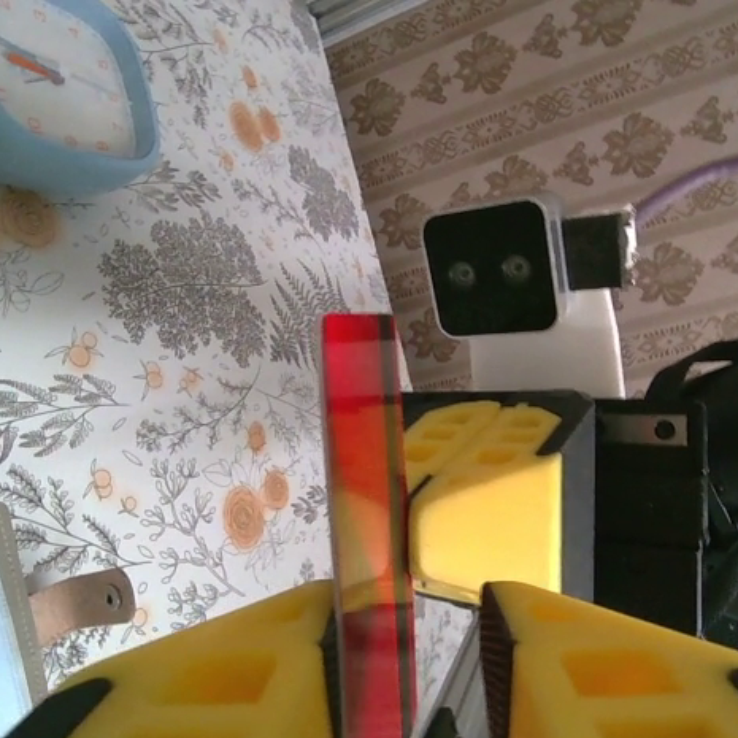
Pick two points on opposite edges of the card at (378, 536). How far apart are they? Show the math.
True span ≈ 1.1 cm
Endpoints: (333, 539), (407, 535)
Span in the image = √((407 − 333)² + (539 − 535)²) = 74 px
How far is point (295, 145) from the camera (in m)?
0.56
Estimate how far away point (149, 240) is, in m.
0.36
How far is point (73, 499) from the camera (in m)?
0.28
